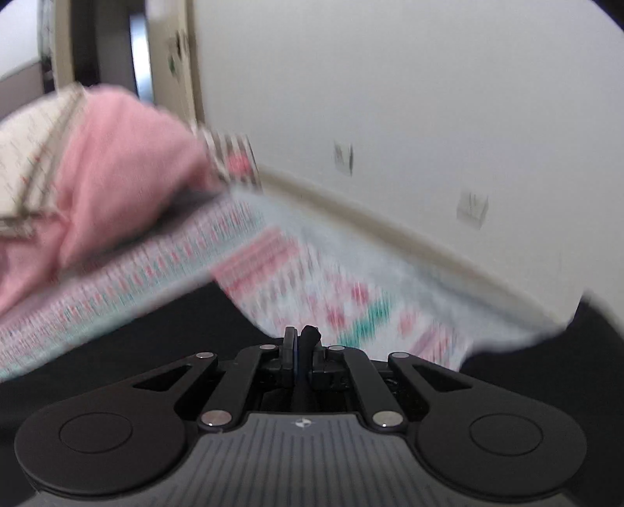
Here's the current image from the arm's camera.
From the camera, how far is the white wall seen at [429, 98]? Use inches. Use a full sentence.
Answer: The range from the camera to the white wall seen at [429, 98] is 24 inches.
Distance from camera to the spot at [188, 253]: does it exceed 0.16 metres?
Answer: yes
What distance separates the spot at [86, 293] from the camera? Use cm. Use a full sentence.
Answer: The camera sees the spot at [86, 293] at a depth of 24 centimetres.
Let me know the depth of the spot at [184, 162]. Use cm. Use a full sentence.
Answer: From where the picture was taken, the spot at [184, 162] is about 31 centimetres away.
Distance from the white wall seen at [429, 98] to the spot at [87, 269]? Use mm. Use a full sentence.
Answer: The distance separating the spot at [87, 269] and the white wall seen at [429, 98] is roughly 796 millimetres.
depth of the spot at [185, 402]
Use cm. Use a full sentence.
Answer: From the lens, the spot at [185, 402] is about 6 centimetres away.
